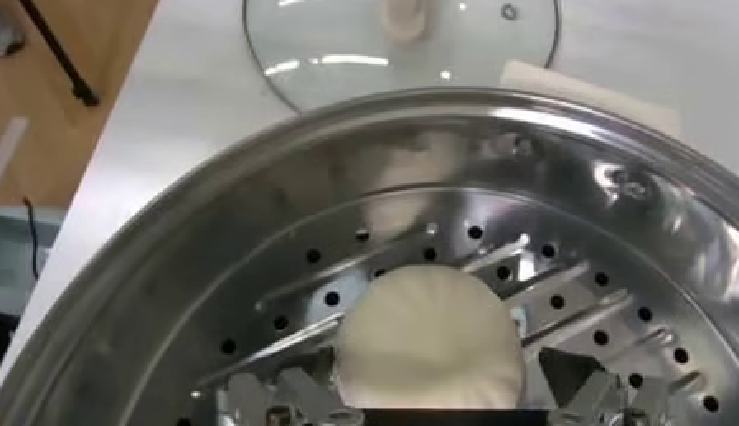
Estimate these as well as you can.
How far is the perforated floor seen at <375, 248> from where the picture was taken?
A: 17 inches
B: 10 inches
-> B
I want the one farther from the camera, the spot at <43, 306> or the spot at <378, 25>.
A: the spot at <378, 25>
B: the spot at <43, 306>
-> A
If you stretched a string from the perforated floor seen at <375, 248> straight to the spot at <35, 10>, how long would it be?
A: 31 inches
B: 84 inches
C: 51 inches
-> C
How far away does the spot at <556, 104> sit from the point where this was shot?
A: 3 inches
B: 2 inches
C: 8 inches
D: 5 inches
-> C
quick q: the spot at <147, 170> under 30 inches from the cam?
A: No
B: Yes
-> B
